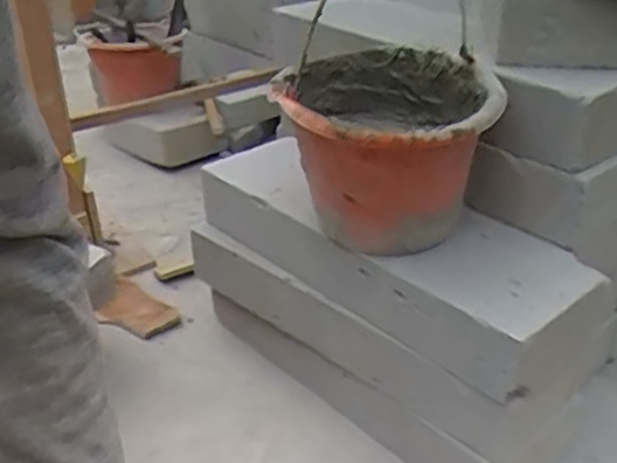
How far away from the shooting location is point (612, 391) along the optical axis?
3.805ft

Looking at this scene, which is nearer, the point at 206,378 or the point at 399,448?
the point at 399,448

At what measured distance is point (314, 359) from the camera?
1.092 meters

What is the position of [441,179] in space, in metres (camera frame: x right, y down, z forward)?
(0.150, -0.059, 0.796)

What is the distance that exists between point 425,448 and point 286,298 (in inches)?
11.58

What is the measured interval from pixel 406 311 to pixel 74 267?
59.8 cm

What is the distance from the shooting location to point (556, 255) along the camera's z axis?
92.9 centimetres

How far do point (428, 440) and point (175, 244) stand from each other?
77.6 cm

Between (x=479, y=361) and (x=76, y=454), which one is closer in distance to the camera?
(x=76, y=454)

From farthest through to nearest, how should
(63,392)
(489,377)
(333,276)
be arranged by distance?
1. (333,276)
2. (489,377)
3. (63,392)

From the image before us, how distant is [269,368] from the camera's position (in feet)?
3.914

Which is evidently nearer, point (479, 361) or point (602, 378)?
point (479, 361)

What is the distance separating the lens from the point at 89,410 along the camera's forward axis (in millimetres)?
364

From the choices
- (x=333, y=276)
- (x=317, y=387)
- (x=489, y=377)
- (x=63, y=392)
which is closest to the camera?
(x=63, y=392)

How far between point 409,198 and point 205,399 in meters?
0.531

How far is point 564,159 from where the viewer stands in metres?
0.900

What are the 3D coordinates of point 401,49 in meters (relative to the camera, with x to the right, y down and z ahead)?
(0.132, -0.258, 1.000)

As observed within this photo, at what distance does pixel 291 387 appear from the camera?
115.8 cm

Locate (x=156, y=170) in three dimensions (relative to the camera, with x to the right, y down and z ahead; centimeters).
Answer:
(-39.2, -15.8, 184.9)

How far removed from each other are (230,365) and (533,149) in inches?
24.29

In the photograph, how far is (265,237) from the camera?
1.083 metres

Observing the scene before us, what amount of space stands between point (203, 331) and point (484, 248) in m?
0.576

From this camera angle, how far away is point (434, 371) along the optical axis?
905 mm
